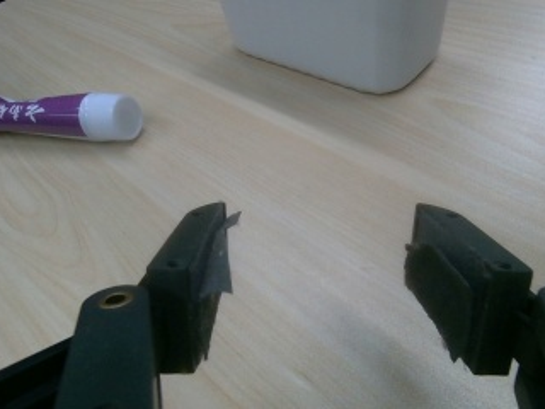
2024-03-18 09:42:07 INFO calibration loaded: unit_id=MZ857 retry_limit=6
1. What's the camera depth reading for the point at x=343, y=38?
Its depth is about 20.5 cm.
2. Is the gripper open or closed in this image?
It is open.
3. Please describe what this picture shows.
The picture shows two dark gripper fingers above a light wood-grain surface, with a purple tube with a white cap on the left and the lower part of a white object at the top.
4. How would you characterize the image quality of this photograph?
The image is somewhat soft and grainy, with muted, diffuse lighting.
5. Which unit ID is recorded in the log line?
MZ857
